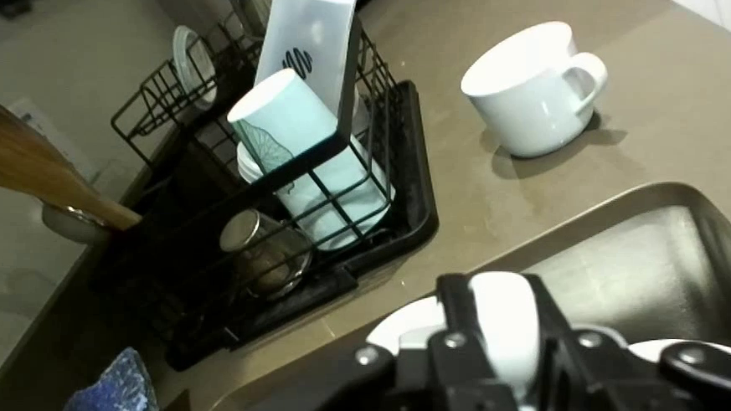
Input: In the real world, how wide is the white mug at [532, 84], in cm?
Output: The physical width of the white mug at [532, 84] comes out to 8.9 cm.
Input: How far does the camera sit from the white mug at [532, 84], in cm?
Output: The white mug at [532, 84] lies at roughly 44.4 cm from the camera.
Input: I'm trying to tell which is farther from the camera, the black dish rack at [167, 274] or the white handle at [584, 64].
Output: As for the black dish rack at [167, 274] and the white handle at [584, 64], the farther away is the black dish rack.
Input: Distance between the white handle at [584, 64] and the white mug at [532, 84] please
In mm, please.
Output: Measured point to point, the white handle at [584, 64] and the white mug at [532, 84] are 37 mm apart.
